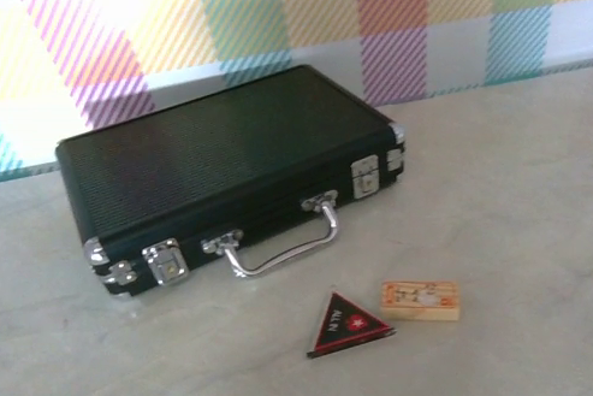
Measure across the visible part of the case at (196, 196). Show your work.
Real size ≈ 29.5 cm
Edges: (78, 234), (403, 130)
Size in the image = √((403 - 78)² + (234 - 130)²) = 341 px
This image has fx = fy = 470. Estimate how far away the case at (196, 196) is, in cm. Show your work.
Depth = focal length · real size / size in the image = 470 · 29.5 / 341 = 40.7 cm
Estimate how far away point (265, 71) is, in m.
0.580
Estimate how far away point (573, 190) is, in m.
0.464
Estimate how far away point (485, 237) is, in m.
0.425
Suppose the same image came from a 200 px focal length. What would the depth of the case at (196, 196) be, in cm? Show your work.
Depth = focal length · real size / size in the image = 200 · 29.5 / 341 = 17.3 cm
